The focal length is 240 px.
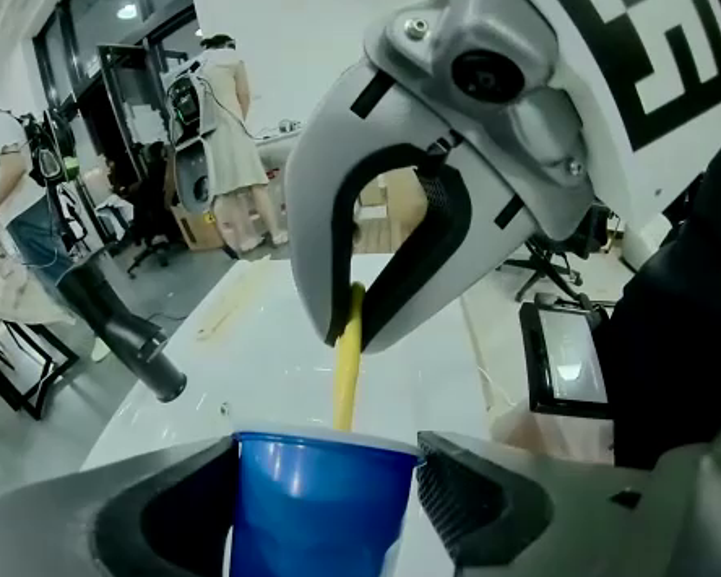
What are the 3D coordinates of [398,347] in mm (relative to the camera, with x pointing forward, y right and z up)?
(290, 47, -70)

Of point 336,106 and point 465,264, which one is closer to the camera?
point 336,106

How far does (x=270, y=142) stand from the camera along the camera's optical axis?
1.712 m

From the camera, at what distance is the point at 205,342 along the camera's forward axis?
0.298 m

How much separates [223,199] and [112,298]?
1831 millimetres

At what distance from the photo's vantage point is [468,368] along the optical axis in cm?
25.3

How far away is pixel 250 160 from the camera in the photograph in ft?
4.942

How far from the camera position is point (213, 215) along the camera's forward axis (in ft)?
5.980

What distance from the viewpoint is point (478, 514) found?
42 millimetres

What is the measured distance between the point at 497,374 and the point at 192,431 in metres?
1.260

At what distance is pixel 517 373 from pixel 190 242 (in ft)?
8.946

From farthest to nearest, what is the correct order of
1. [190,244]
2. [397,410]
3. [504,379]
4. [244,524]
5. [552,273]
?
[190,244] → [552,273] → [504,379] → [397,410] → [244,524]

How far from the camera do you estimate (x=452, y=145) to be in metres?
0.076

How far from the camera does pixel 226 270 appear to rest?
5.462 ft

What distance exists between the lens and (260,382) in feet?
0.850

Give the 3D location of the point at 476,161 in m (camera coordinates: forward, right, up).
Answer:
(0.078, 0.040, 0.043)

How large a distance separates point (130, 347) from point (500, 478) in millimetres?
228

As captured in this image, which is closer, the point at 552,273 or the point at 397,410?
the point at 397,410

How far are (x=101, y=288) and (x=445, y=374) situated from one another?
35.2cm

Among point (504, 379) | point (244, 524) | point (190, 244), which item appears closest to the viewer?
point (244, 524)

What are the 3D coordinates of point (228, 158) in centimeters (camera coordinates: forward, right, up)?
(139.9, -83.6, 88.0)

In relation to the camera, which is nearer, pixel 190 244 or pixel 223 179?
pixel 223 179

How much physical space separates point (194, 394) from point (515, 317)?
1.683 m
